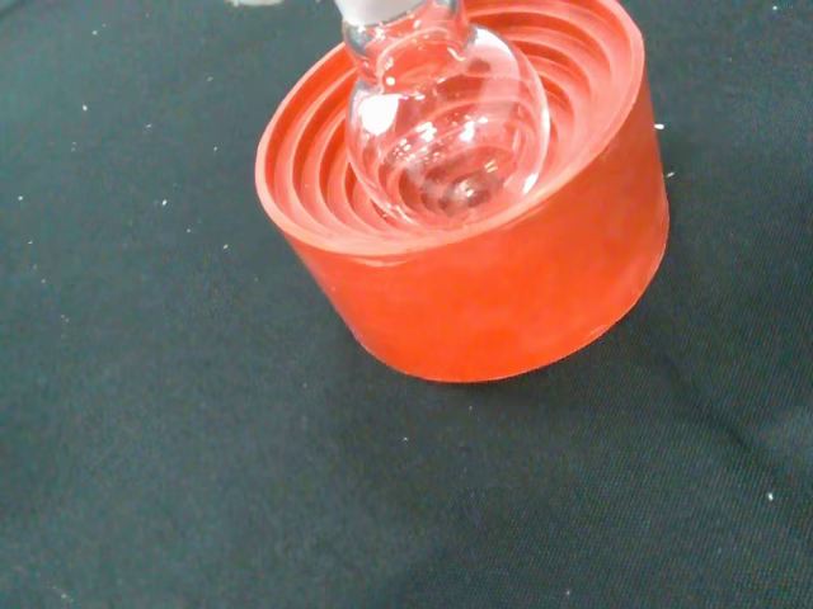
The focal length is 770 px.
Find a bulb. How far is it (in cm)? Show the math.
Position in the image: (446, 127)
Edges: (346, 119), (547, 105)
Span in the image = √((547 - 346)² + (119 - 105)²) = 201 px
Physical span ≈ 4.6 cm
Distance = focal length × physical span / span in the image = 770 × 4.6 / 201 = 17.6 cm
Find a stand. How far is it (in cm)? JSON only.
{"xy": [508, 279], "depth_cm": 15.9}
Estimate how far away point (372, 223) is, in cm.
18.8
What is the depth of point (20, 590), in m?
0.201
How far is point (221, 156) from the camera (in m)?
0.285
